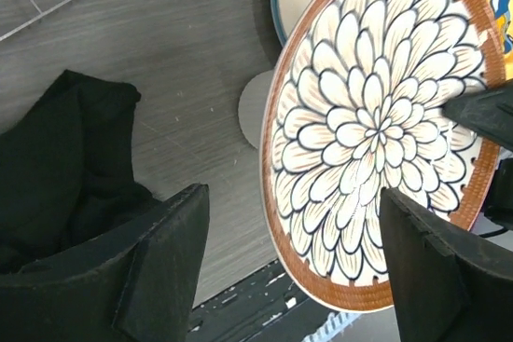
Which way, left or right, should the plate seen at column 391, row 48 be dragged across the image to reach the black cloth seen at column 12, row 200?
left
Is advancing the gripper 30 cm enough to take its fingertips past the plate seen at column 391, row 48? (Y/N)
Y
To reach the black cloth seen at column 12, row 200, which vertical direction in the picture must the plate seen at column 391, row 48 travel?
down
